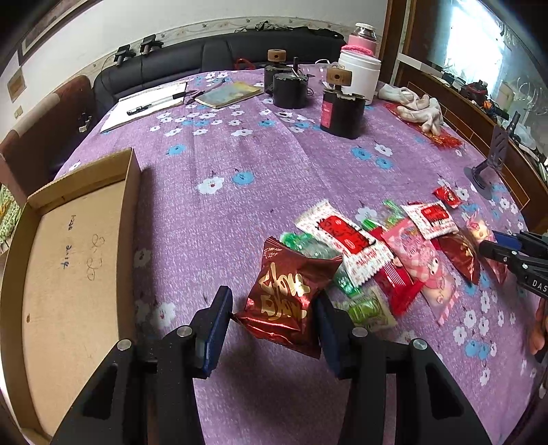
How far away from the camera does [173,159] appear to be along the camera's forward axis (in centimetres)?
21.7

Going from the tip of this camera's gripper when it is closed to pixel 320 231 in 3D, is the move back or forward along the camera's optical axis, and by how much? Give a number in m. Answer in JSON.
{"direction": "forward", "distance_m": 0.025}

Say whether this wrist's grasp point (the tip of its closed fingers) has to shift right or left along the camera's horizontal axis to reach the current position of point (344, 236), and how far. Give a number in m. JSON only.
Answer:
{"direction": "right", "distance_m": 0.053}

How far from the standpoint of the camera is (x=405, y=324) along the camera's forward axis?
12.6 centimetres

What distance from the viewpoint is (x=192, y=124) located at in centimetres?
26.8

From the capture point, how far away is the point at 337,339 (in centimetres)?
7.4

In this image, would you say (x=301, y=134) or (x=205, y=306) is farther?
(x=301, y=134)

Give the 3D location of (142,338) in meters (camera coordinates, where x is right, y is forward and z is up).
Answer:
(-0.091, 0.116, -0.073)

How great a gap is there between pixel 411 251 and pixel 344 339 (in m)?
0.102

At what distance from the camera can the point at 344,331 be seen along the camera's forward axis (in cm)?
7.8

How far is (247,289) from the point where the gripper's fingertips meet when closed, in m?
0.020

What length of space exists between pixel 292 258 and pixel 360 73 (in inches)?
14.96

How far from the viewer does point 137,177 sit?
0.616 ft

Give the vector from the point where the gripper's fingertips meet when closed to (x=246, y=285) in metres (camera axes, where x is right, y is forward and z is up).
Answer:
(-0.017, 0.013, 0.000)

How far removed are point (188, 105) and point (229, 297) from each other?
36.7 centimetres

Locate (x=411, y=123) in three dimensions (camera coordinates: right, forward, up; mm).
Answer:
(273, 299, 220)

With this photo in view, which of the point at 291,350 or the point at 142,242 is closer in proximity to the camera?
the point at 291,350

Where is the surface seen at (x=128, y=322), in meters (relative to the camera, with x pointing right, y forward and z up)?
(-0.092, 0.105, -0.056)

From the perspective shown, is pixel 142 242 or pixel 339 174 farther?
pixel 339 174

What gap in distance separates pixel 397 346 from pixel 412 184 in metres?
0.215

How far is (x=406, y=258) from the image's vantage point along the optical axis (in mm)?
135

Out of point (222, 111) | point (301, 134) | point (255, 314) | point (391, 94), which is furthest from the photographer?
point (391, 94)

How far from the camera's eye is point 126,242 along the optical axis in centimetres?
13.6

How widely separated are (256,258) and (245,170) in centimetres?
9.7

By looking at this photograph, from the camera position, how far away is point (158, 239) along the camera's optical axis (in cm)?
16.1

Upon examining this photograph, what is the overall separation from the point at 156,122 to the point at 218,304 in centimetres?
33.8

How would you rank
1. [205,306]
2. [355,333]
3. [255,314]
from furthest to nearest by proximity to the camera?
[205,306]
[255,314]
[355,333]
